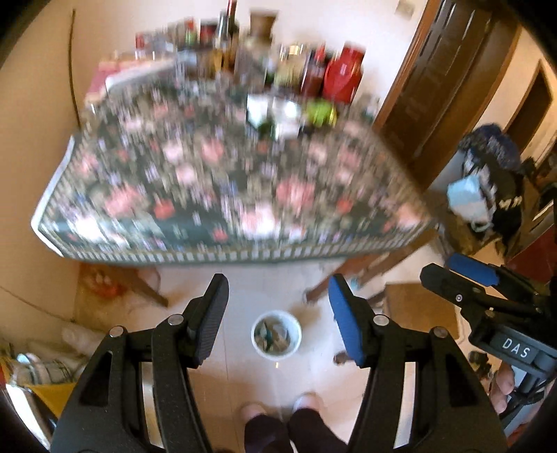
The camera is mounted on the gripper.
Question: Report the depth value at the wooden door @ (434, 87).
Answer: approximately 1.092 m

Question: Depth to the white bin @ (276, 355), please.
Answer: approximately 0.693 m

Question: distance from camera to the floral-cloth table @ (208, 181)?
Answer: approximately 0.294 m

